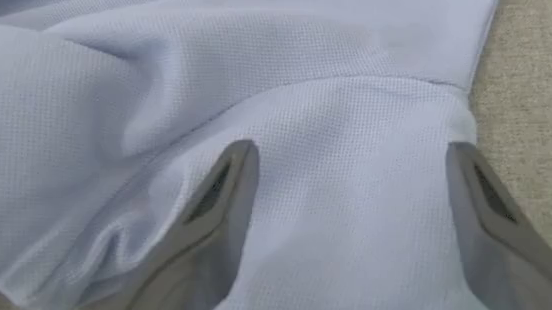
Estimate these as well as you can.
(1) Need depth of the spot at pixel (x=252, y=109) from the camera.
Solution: 13.9 centimetres.
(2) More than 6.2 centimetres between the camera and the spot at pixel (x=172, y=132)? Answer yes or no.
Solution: Yes.
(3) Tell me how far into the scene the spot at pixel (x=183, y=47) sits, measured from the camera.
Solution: 14.2 centimetres.
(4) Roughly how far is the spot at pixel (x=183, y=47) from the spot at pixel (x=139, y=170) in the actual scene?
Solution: 3.6 centimetres.
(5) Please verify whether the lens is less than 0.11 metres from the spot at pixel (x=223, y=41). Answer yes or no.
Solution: No.
